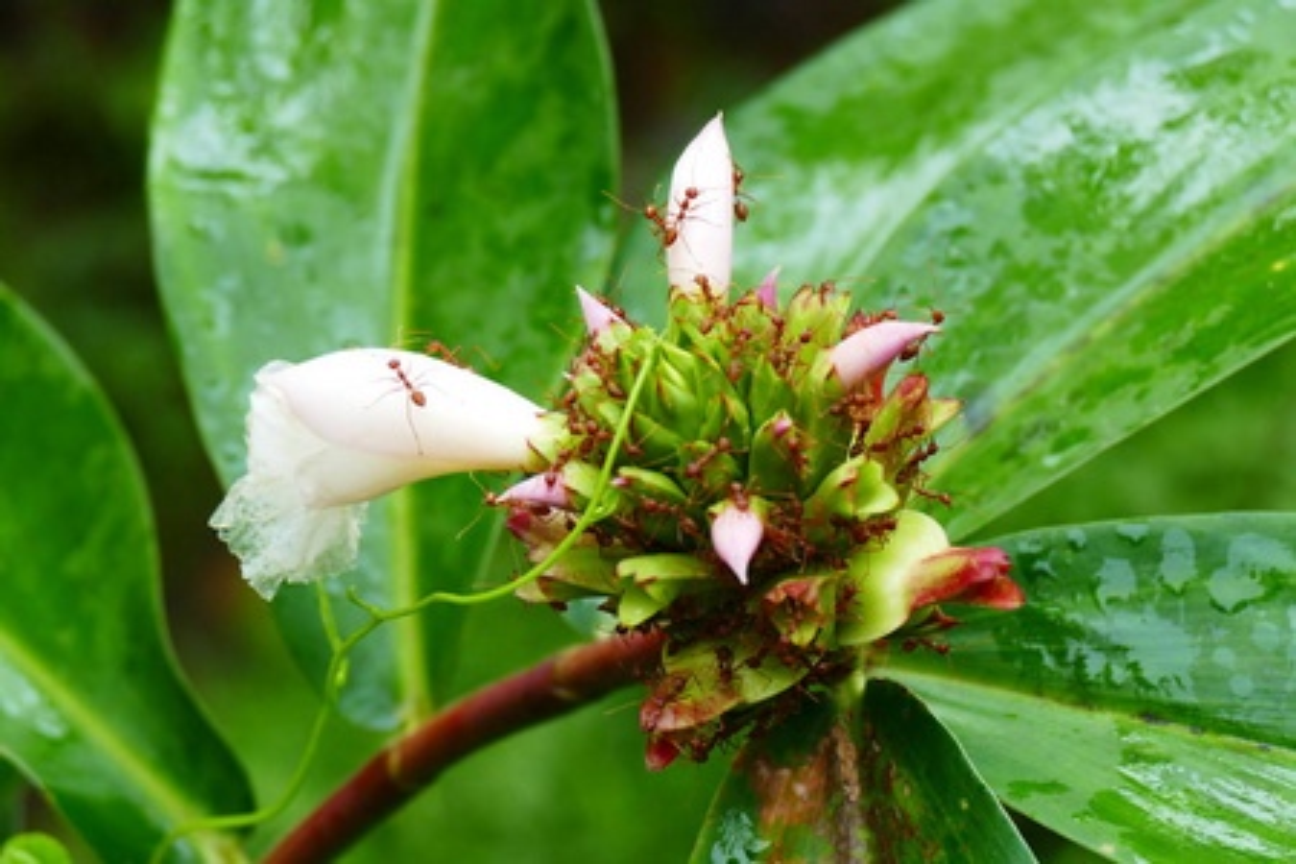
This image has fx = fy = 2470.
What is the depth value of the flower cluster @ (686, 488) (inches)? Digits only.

16.4

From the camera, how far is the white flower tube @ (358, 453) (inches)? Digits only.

16.3

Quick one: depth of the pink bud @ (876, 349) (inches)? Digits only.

16.0

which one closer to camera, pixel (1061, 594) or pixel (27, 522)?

pixel (1061, 594)

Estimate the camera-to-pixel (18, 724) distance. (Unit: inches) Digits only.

20.2

